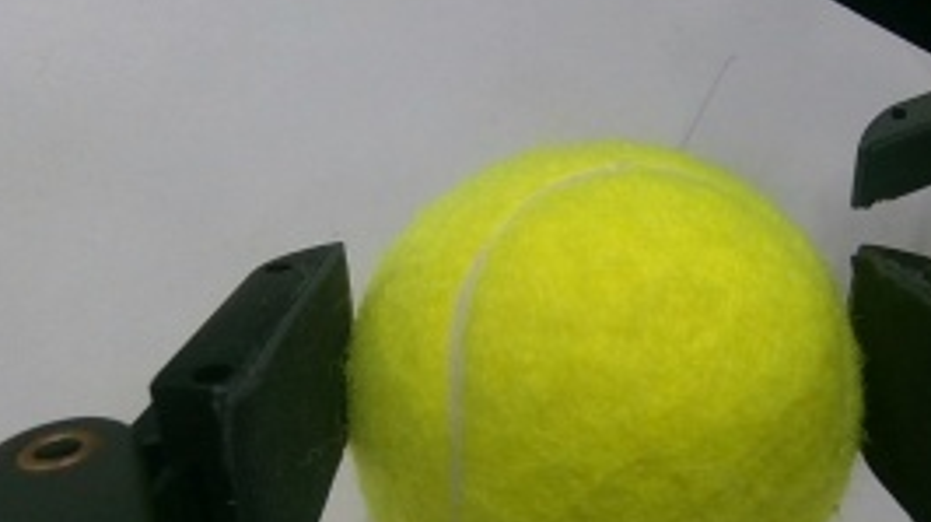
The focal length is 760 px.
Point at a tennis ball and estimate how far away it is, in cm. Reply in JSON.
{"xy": [607, 394], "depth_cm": 7.9}
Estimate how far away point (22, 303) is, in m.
0.150
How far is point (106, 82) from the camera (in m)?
0.179
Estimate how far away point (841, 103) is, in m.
0.260
